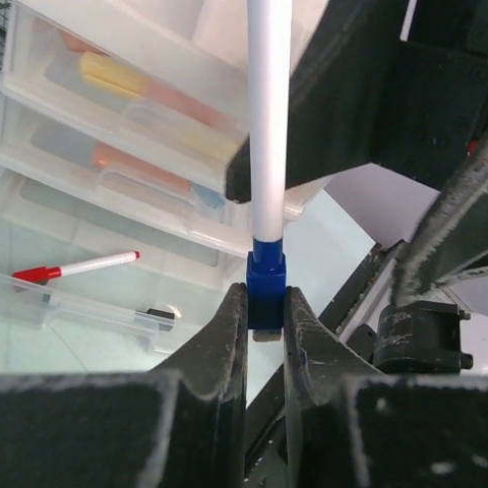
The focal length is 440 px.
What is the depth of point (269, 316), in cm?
12.6
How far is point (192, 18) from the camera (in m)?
0.262
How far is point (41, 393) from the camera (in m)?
0.033
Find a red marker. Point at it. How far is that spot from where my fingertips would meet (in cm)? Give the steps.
Where the fingertips would meet: pixel (272, 298), depth ≈ 14.9 cm
Red marker: pixel (39, 275), depth ≈ 33.8 cm
Ahead = object depth - fingertip depth = 33.8 - 14.9 = 18.9 cm
Right of the fingertips ≈ -18.3 cm
Down from the fingertips ≈ 0.5 cm
Distance = √(ahead² + right² + down²) = √(18.9² + (-18.3)² + 0.5²) = 26.3 cm
